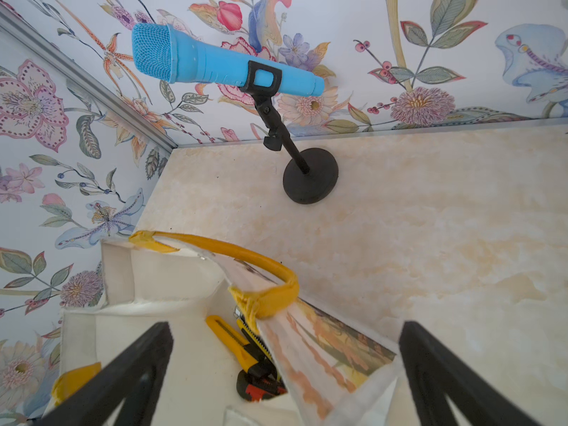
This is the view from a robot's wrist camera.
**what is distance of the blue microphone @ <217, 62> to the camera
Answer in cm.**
25.0cm

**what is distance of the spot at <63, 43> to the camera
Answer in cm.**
50.1cm

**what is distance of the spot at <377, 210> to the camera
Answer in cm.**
38.3cm

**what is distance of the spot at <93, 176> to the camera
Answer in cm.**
62.9cm

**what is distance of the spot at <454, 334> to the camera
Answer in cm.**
28.4cm

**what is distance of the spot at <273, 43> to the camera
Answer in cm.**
35.8cm

